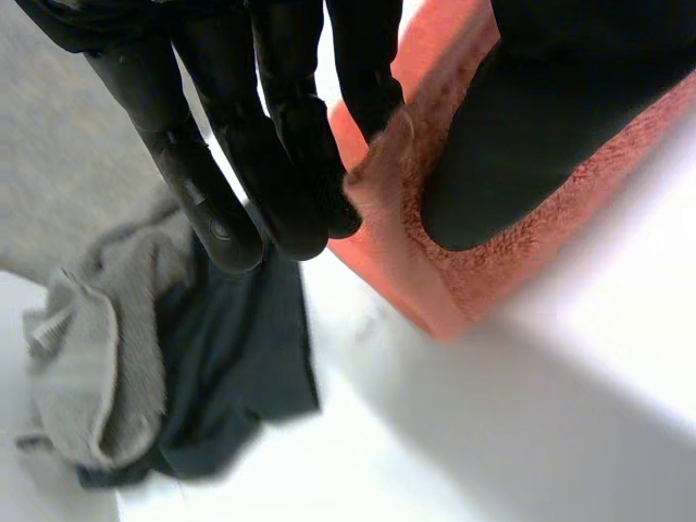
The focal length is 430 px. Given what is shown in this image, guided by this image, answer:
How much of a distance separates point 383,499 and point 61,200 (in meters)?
0.659

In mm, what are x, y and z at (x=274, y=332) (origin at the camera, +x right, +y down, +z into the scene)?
(-56, 51, 323)

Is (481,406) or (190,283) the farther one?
(190,283)

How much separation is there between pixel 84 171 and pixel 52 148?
0.049 m

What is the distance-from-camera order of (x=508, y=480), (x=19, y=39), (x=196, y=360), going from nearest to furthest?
1. (x=508, y=480)
2. (x=196, y=360)
3. (x=19, y=39)

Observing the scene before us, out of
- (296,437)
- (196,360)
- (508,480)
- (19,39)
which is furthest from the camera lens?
(19,39)

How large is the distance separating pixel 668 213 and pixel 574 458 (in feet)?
0.416

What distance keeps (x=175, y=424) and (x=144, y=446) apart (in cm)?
2.7

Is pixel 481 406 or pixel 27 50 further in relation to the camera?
pixel 27 50

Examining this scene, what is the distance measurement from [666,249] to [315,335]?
212mm

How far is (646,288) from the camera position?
7.77 inches

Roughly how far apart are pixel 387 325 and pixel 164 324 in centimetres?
19.0

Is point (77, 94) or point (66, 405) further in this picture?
point (77, 94)

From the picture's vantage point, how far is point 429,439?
0.760 ft

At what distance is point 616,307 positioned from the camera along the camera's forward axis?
201 mm

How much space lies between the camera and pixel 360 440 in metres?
0.255

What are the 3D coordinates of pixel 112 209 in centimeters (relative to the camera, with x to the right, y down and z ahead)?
(-38.5, -9.0, 69.0)

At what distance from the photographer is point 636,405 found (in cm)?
18.7

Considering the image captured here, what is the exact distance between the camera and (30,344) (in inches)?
14.10

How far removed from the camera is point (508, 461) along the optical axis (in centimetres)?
20.4

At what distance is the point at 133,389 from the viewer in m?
0.319

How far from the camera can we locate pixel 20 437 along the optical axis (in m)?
0.334

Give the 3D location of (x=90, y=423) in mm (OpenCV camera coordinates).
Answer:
(-190, 117, 312)
